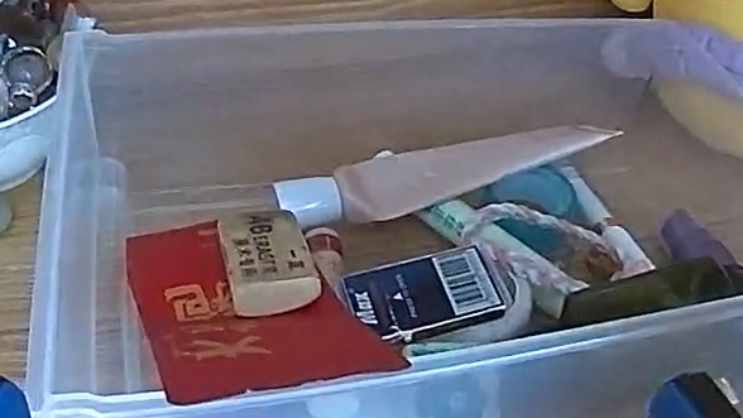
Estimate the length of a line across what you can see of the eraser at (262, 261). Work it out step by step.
Actual size ≈ 2.4 cm
Endpoints: (225, 269), (310, 252)
Size in pixels = √((310 - 225)² + (269 - 252)²) = 87 px
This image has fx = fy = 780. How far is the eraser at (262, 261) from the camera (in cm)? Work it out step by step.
Distance = focal length × actual size / size in pixels = 780 × 2.4 / 87 = 21.5 cm
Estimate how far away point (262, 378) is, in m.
0.162
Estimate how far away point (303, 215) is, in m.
0.287
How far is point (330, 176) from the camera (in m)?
0.298
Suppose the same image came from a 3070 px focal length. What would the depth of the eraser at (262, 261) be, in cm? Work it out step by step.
Distance = focal length × actual size / size in pixels = 3070 × 2.4 / 87 = 84.7 cm
